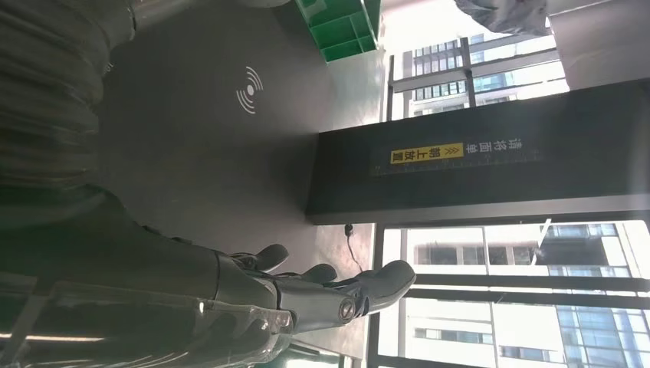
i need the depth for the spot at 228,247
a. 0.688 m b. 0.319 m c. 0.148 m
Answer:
b
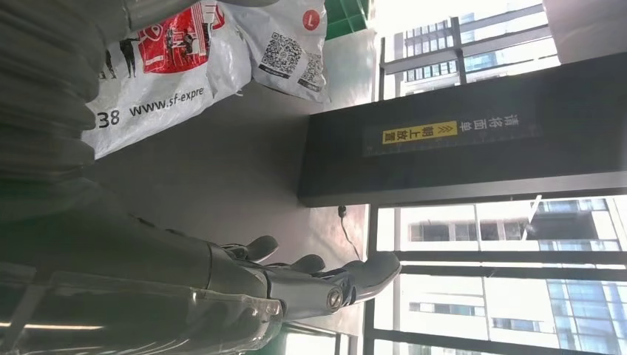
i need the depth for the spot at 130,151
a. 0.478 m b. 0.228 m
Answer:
b
